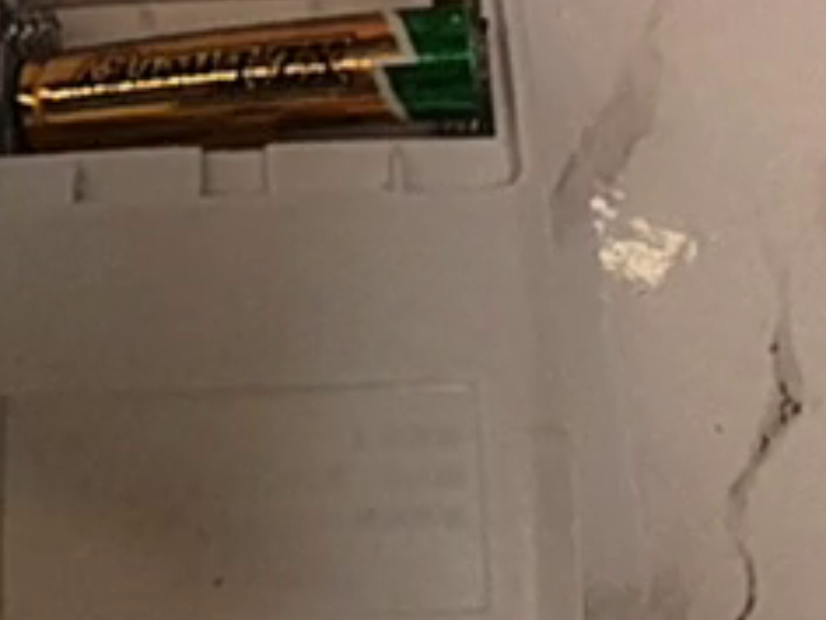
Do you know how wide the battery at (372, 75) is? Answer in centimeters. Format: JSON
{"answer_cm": 1.0}

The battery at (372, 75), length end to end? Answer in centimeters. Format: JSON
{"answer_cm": 4.3}

